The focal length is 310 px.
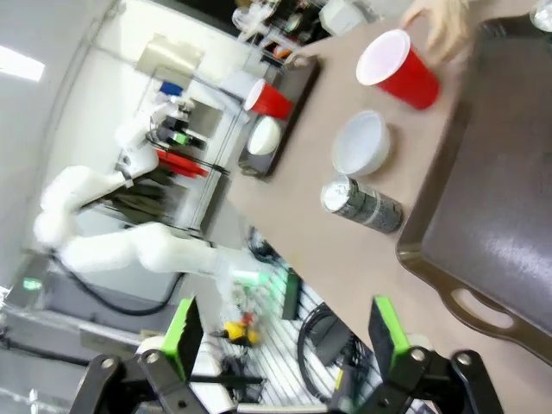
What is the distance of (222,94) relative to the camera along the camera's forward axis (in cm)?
420.3

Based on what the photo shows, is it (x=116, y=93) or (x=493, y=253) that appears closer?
(x=493, y=253)

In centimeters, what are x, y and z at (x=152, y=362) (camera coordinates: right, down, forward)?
(-4.1, 4.9, 8.9)

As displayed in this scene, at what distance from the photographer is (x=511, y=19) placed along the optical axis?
0.28 meters

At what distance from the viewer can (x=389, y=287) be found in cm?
40.6

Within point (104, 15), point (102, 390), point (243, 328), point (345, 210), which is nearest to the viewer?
point (102, 390)

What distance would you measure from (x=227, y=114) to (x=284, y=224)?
13.018 ft

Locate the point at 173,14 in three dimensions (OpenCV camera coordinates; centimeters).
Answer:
(-144.8, -280.4, 360.5)

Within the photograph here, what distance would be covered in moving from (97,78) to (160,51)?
99.0 cm

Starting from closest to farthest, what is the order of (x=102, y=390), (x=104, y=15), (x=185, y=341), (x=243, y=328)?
1. (x=102, y=390)
2. (x=185, y=341)
3. (x=243, y=328)
4. (x=104, y=15)

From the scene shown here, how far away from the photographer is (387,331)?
0.11 meters

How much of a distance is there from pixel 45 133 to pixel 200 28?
2.59 m

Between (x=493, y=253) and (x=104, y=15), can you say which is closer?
(x=493, y=253)

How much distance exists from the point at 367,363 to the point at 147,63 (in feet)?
14.66

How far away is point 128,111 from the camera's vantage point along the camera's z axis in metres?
3.91

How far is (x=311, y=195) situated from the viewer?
0.65m

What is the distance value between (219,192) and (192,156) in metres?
0.66

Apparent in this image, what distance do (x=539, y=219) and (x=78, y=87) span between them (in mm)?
4843

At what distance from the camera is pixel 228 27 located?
3.84 meters

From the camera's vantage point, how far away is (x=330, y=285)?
509mm

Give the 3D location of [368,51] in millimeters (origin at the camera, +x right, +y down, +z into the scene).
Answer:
(143, -254, 429)

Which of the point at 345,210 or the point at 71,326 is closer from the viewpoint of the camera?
the point at 345,210

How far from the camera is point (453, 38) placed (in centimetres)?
33.5
